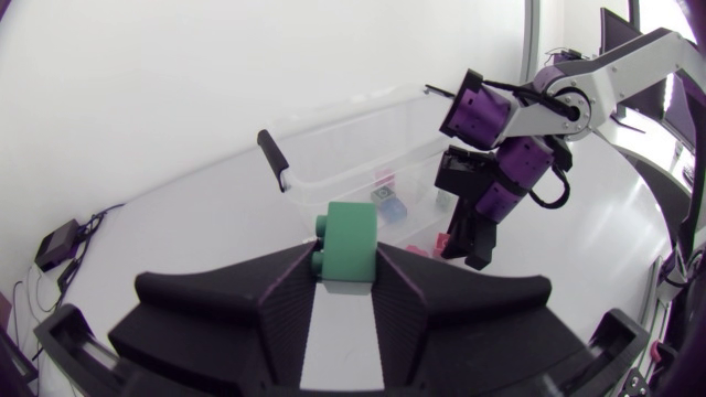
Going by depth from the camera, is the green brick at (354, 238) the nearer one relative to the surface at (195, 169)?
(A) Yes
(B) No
A
